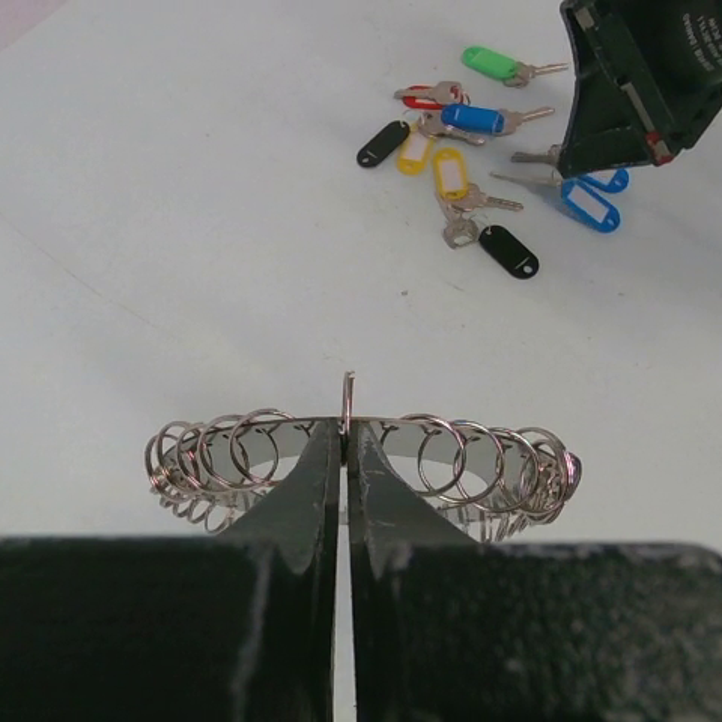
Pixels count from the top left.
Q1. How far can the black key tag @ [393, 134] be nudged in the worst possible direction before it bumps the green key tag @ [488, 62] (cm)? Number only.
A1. 8.0

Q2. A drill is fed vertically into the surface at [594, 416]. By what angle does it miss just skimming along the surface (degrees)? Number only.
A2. 90

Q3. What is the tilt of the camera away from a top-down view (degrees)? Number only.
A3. 22

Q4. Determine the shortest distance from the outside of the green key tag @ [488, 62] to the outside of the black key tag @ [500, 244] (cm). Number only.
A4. 14.0

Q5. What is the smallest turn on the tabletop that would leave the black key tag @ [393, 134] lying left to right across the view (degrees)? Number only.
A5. 46

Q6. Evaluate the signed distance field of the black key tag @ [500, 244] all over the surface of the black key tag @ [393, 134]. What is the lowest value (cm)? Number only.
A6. 9.7

